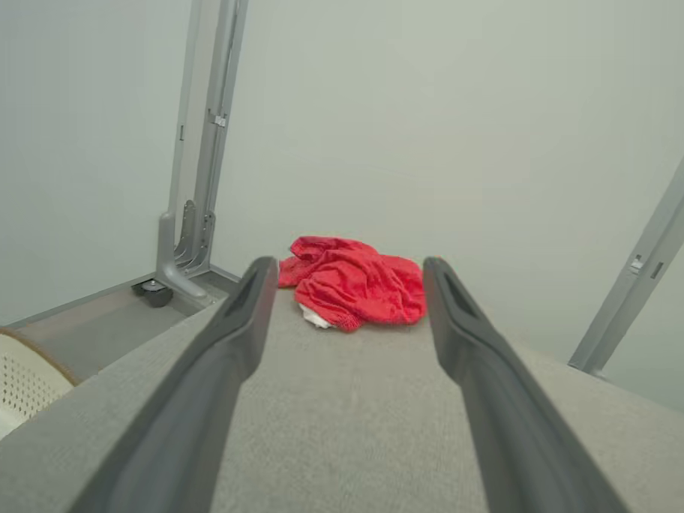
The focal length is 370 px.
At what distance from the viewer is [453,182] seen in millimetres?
785

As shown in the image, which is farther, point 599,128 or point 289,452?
point 599,128

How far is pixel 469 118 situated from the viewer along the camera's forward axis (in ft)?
2.43

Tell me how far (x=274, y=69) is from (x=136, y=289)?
67.4 centimetres

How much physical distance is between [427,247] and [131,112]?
27.07 inches

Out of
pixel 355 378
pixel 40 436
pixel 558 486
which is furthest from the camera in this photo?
pixel 355 378

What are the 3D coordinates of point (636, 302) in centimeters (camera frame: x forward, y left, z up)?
(72.7, -59.4, -9.3)

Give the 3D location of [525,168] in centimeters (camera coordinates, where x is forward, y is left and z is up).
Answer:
(72.9, -36.9, 17.7)

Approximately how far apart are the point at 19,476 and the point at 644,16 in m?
0.99

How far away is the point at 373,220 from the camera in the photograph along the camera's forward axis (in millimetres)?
873

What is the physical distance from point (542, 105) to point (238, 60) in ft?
2.30

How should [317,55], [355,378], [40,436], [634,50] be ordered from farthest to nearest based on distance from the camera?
[317,55] → [634,50] → [355,378] → [40,436]

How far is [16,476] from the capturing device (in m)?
0.21

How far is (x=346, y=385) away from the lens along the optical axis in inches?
14.08

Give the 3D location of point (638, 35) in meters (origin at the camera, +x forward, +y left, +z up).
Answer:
(0.611, -0.520, 0.387)

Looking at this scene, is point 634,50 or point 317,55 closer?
point 634,50

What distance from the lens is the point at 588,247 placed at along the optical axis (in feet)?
2.38

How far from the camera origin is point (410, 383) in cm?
37.9

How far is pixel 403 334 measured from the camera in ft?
1.51

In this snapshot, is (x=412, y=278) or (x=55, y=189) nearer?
(x=412, y=278)

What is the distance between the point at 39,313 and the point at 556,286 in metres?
1.05

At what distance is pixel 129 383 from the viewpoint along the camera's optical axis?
0.31m

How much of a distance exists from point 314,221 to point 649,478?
29.85 inches
